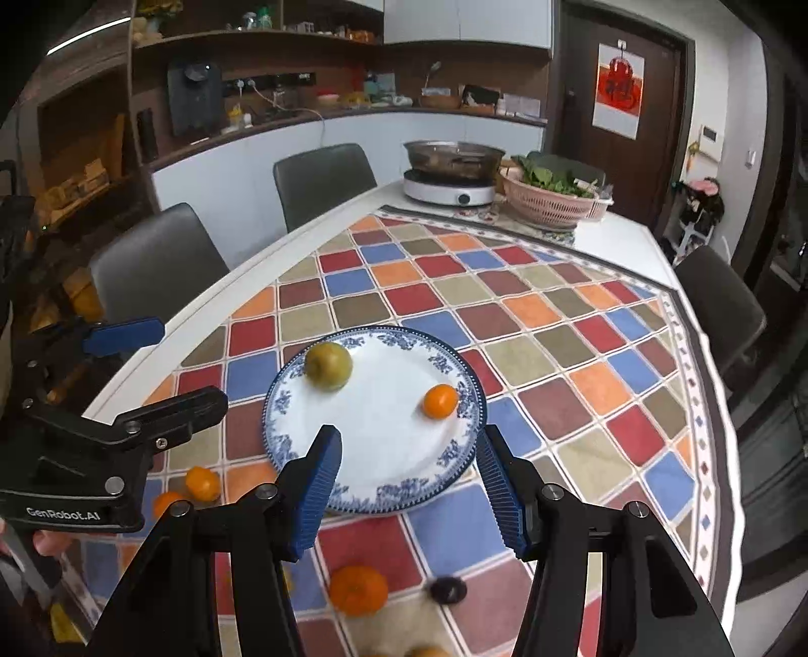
The photo places the blue-rimmed white plate near (384, 430) at a depth of 28 cm.
The green-yellow fruit near (329, 365) appears at a camera distance of 29 cm.
The green-yellow fruit near (329, 365) is roughly 5 cm across.
Straight-line distance, the green-yellow fruit near (329, 365) to the dark plum near (447, 589): 22 cm.
